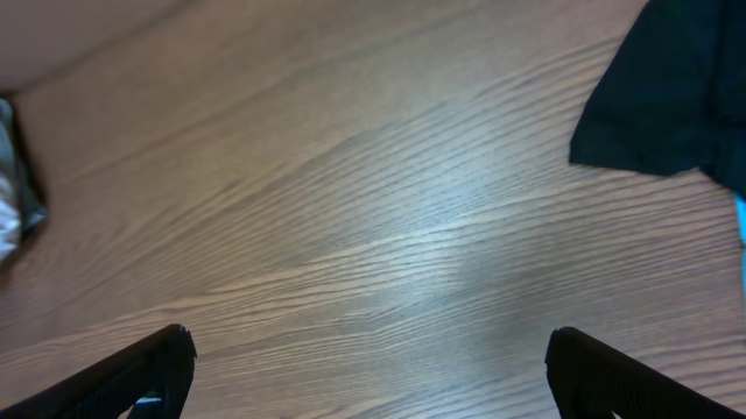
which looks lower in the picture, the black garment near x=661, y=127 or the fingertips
the fingertips
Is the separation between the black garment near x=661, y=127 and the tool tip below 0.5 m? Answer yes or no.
yes
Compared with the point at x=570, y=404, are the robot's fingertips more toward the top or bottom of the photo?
top
